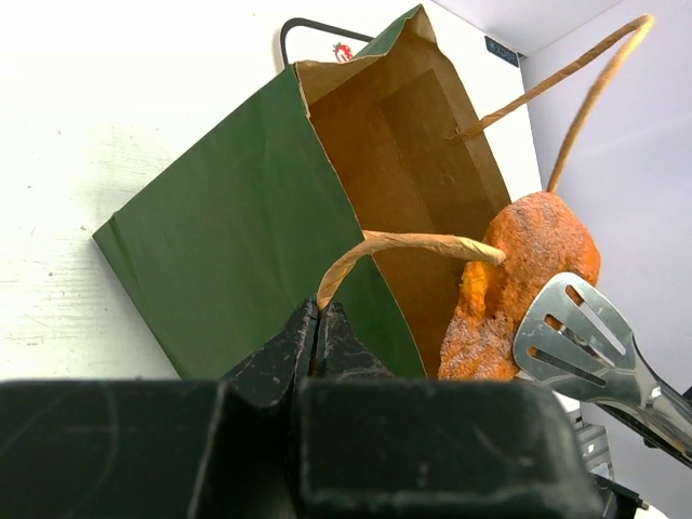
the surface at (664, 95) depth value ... 69.2 cm
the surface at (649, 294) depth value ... 70.8 cm
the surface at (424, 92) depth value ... 22.7 cm
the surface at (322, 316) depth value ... 12.5 cm
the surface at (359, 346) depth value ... 10.0 cm
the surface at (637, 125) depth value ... 72.1 cm
